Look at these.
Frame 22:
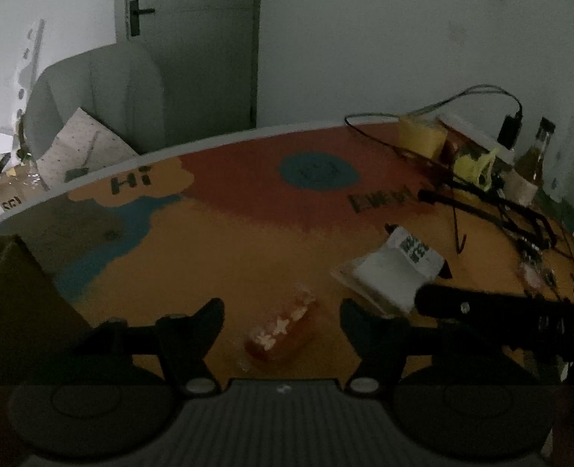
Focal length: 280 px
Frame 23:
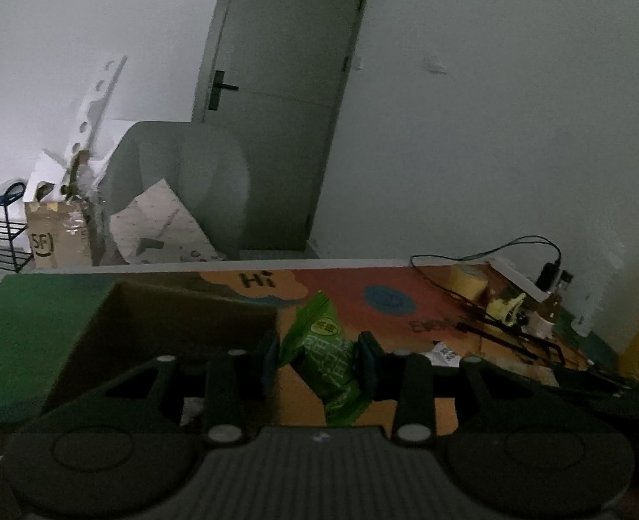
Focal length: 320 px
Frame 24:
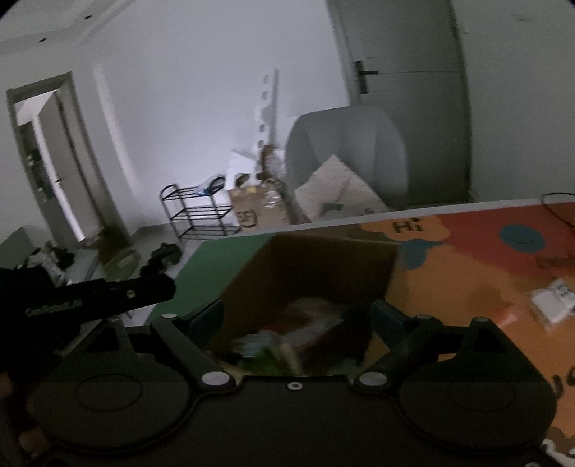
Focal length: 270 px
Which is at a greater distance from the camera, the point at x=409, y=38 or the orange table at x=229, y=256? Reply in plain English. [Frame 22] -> The point at x=409, y=38 is deeper.
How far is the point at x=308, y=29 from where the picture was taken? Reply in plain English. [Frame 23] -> About 155.5 cm.
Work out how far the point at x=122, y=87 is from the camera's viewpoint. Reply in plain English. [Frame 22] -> Close to 66.0 cm.
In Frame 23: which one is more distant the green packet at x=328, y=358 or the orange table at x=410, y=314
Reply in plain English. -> The orange table is more distant.
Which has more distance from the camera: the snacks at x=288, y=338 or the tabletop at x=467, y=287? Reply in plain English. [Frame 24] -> The tabletop is further.
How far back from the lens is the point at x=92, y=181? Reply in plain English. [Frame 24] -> Somewhere near 209.1 cm.
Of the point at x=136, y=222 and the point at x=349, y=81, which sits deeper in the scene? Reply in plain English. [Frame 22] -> The point at x=349, y=81 lies farther out.
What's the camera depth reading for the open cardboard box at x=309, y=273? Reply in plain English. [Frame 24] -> 32.8 cm from the camera.
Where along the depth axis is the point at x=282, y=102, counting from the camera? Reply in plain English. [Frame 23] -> 174.3 cm from the camera.
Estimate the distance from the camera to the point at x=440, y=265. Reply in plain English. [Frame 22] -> The depth is 18.1 cm.
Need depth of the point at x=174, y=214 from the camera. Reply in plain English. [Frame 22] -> About 24.9 cm from the camera.
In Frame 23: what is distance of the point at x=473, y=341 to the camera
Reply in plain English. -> About 46.6 cm.
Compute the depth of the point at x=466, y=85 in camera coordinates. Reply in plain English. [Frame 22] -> Approximately 57.2 cm.
